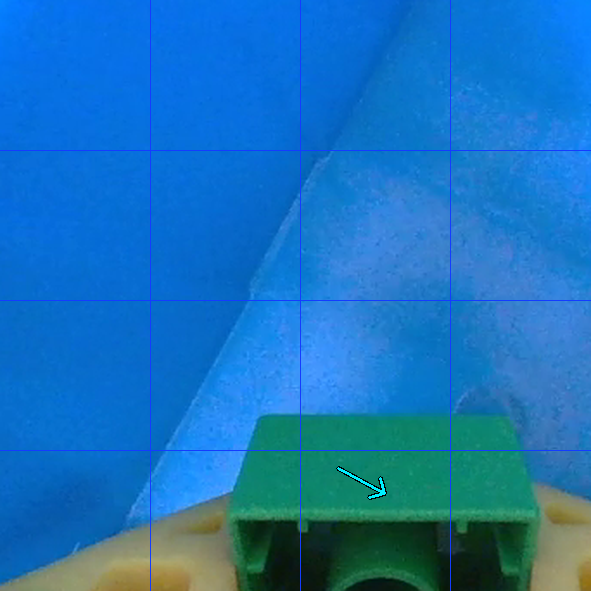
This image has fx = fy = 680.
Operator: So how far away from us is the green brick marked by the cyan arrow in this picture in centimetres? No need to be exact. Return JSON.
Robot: {"answer_cm": 7}
